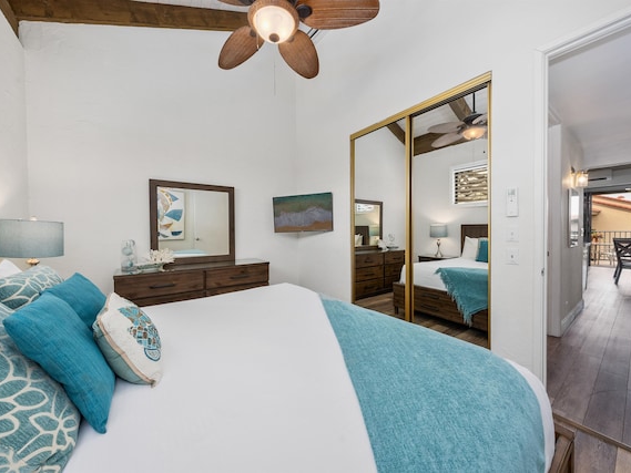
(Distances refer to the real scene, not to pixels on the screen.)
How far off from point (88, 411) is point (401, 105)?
2826mm

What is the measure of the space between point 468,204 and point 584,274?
14.3ft

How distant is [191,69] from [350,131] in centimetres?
192

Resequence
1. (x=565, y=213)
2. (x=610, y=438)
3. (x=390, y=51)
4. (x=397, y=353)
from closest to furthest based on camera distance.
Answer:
(x=397, y=353) → (x=610, y=438) → (x=390, y=51) → (x=565, y=213)

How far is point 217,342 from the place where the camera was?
118 cm

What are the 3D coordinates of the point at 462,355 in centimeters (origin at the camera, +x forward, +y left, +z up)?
(108, -56, -46)

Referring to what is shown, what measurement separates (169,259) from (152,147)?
1.19 metres

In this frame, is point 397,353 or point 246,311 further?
point 246,311

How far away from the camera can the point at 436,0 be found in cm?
223

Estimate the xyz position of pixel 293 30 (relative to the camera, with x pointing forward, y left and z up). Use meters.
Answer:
(1.67, 0.14, 1.25)

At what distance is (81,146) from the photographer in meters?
2.46

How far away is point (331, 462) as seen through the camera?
606 mm

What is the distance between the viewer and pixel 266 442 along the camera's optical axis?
652 millimetres

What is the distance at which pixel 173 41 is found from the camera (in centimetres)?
295

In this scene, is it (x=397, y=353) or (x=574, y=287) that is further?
(x=574, y=287)

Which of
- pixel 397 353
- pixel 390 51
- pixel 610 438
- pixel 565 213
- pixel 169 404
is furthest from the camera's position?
pixel 565 213

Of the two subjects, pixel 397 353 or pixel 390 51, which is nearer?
pixel 397 353

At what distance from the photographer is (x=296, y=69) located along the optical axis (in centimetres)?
212

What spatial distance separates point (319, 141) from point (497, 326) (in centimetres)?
271

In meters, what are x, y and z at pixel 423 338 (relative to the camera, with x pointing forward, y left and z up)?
(1.22, -0.47, -0.45)

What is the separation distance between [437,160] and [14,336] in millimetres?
2637

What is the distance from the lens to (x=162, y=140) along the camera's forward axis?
2.85 m

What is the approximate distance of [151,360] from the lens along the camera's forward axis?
3.01 feet
